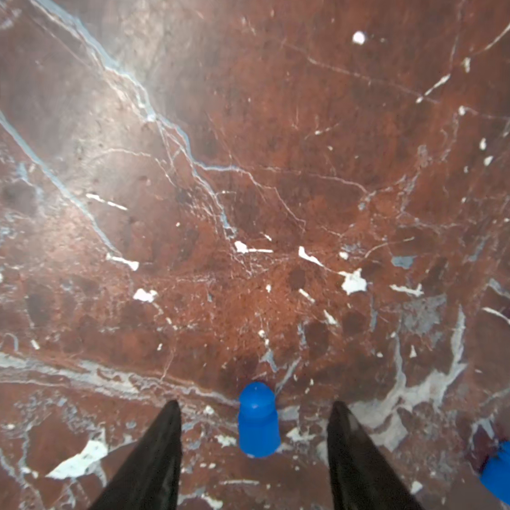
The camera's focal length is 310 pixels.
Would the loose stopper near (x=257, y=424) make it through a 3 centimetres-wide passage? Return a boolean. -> True
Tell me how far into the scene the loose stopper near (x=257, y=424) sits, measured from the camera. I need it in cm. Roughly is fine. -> ~12 centimetres.
